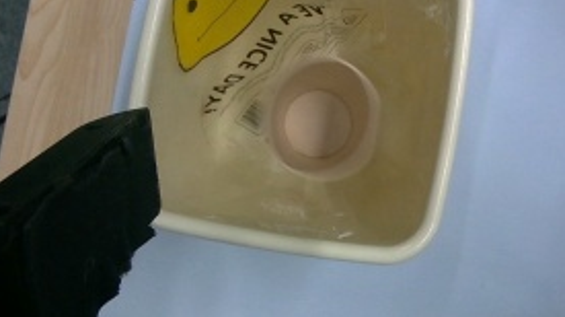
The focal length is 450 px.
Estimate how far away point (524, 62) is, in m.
0.37
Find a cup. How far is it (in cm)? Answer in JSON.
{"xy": [317, 120], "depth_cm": 35.4}
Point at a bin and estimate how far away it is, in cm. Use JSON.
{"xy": [455, 71], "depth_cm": 21.8}
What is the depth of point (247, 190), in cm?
31.1
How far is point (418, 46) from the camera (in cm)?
27.7
